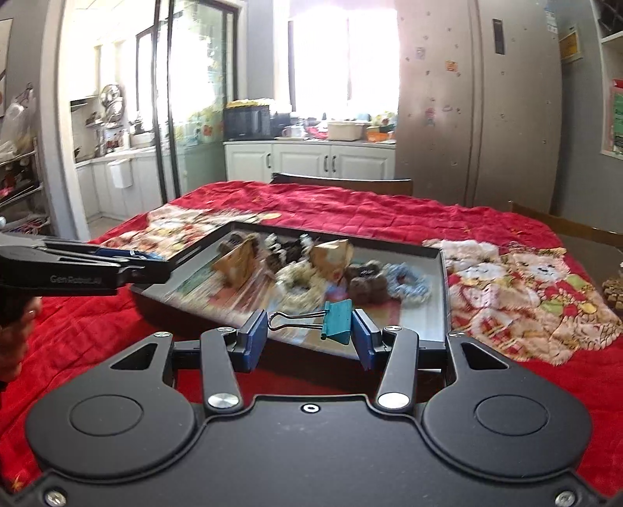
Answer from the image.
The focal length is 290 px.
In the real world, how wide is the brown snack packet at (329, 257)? 4cm.
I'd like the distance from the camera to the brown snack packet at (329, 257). 32cm.
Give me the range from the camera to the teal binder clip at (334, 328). 13cm.
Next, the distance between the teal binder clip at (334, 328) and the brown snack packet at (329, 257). 19cm.
